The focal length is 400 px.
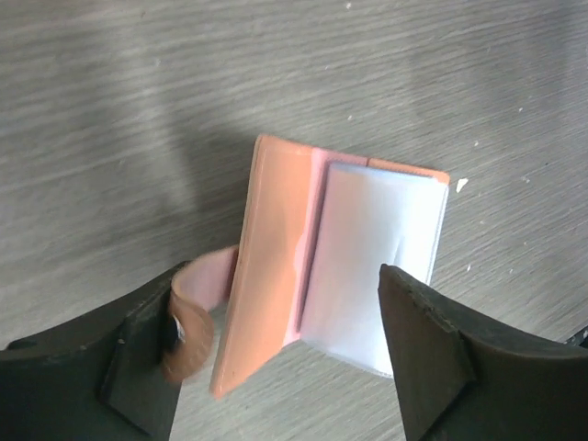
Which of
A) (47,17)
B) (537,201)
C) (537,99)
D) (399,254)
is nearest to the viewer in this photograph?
(47,17)

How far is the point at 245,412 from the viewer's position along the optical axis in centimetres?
22.0

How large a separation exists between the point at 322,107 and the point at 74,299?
14.3 cm

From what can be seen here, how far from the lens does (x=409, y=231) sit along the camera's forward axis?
194 mm

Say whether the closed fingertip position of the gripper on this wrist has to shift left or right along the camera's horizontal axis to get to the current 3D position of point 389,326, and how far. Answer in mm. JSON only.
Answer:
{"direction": "right", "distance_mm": 35}

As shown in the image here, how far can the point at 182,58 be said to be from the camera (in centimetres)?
16.4

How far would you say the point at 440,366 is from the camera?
0.288 feet

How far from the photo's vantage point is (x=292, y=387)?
23.1 centimetres

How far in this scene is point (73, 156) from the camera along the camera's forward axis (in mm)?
154

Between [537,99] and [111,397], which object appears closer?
[111,397]

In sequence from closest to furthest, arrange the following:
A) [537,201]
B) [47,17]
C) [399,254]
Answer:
1. [47,17]
2. [399,254]
3. [537,201]

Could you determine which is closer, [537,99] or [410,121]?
[410,121]

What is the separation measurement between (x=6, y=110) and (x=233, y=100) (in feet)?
0.280

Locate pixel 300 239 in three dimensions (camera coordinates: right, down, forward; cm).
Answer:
(0.3, 0.9, 19.0)

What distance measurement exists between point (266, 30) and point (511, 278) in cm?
25.6

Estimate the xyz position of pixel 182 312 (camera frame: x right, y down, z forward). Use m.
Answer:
(-0.032, 0.026, 0.113)

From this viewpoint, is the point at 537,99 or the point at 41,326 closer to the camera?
the point at 41,326

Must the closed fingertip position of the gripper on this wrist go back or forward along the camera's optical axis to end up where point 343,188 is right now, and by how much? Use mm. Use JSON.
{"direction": "forward", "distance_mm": 46}

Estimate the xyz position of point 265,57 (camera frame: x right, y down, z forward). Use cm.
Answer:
(-1.3, -7.4, 17.9)

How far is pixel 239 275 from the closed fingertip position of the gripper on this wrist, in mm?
18

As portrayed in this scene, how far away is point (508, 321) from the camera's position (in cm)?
31.6

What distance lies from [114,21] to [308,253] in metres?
0.129

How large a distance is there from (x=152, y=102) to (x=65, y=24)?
0.128 ft

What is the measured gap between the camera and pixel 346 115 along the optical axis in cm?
20.5

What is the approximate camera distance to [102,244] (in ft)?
0.547

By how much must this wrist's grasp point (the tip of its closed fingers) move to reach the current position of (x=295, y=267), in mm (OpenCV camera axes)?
(4, 4, 41)

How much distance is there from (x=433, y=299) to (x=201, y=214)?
0.115m
